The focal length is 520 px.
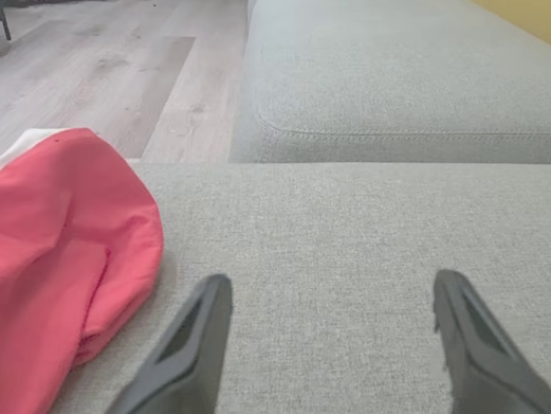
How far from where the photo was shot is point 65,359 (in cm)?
22.2

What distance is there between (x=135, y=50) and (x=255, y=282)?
2.062 meters

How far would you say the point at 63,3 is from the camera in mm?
2966

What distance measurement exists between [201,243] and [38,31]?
2467 millimetres

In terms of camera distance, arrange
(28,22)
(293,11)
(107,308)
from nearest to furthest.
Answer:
(107,308)
(293,11)
(28,22)

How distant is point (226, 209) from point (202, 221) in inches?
0.90

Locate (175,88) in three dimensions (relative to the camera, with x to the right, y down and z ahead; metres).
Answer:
(-0.321, -0.384, 1.757)

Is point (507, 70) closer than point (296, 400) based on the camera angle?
No

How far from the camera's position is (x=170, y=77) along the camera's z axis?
6.091 feet

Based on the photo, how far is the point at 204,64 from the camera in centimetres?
200.3

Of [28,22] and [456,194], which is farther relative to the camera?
[28,22]

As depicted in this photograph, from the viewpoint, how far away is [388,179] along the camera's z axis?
16.07 inches

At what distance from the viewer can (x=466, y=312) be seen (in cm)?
8.7

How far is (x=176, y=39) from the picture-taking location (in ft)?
7.649

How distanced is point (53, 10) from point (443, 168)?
2.863m

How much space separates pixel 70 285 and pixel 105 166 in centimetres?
7.1

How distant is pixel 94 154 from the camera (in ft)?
0.934

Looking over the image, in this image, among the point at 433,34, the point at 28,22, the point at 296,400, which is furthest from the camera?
the point at 28,22

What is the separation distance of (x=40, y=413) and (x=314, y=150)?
435 millimetres

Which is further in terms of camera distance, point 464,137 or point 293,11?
point 293,11

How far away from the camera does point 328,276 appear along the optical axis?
0.289 m

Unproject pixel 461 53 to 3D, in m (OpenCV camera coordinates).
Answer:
(0.273, -0.225, 0.748)

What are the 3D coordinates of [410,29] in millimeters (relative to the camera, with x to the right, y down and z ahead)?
(229, -299, 870)
